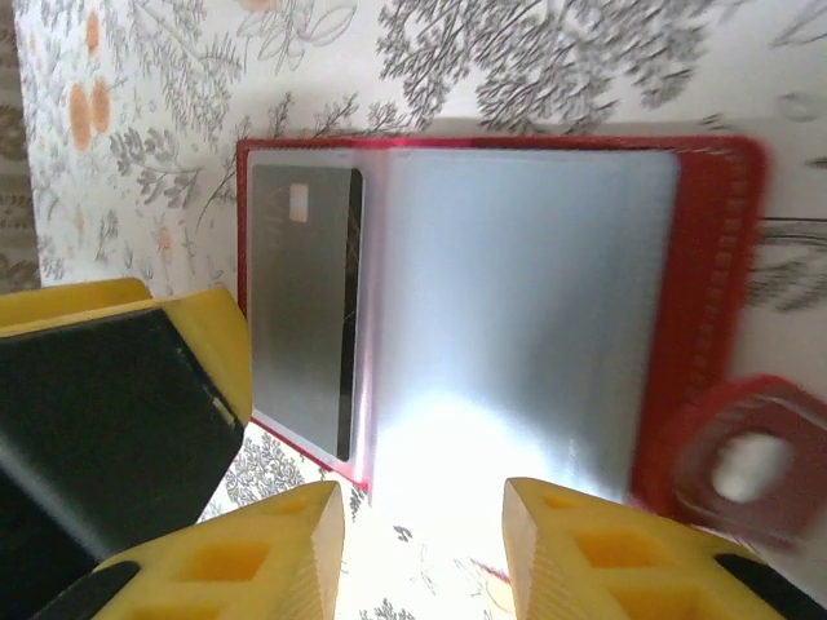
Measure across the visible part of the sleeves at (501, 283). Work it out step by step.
Real span ≈ 8.4 cm
Edges: (501, 138), (501, 492)
Span in pixels = 492 − 138 = 354 px
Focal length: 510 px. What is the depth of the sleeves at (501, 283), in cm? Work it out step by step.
Distance from the camera = focal length × real span ÷ span in pixels = 510 × 8.4 ÷ 354 = 12.1 cm
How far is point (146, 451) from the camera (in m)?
0.10
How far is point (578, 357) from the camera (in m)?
0.10
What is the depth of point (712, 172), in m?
0.09
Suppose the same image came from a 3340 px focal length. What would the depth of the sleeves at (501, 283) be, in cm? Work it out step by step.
Distance from the camera = focal length × real span ÷ span in pixels = 3340 × 8.4 ÷ 354 = 79.3 cm
